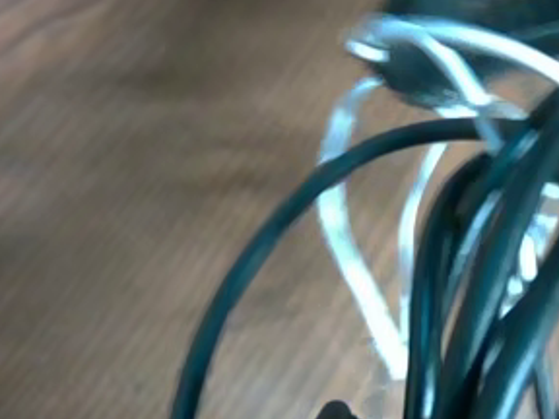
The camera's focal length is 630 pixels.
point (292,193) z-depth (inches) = 10.6
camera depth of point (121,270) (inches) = 10.4
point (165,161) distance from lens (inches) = 11.1
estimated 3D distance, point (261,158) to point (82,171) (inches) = 2.8
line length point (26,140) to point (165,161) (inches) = 2.1
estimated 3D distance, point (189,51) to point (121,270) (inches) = 4.2
